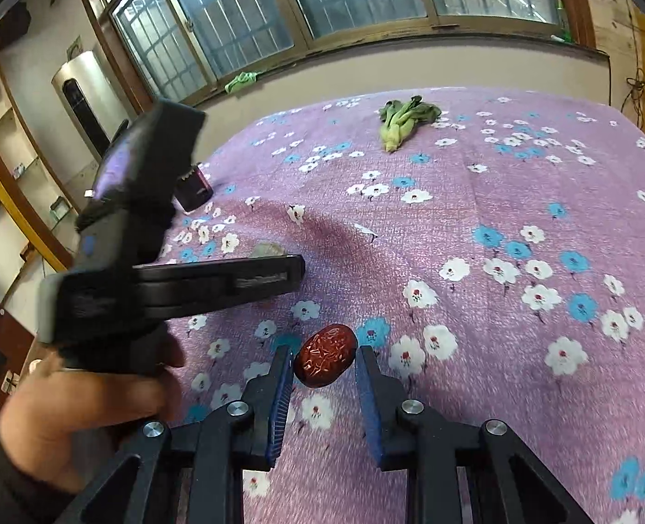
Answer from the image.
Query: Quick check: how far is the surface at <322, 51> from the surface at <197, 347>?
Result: roughly 129.2 centimeters
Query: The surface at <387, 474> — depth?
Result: roughly 10.6 centimeters
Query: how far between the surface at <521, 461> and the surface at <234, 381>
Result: roughly 17.2 centimeters
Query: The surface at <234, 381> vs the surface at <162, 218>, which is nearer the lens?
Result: the surface at <162, 218>
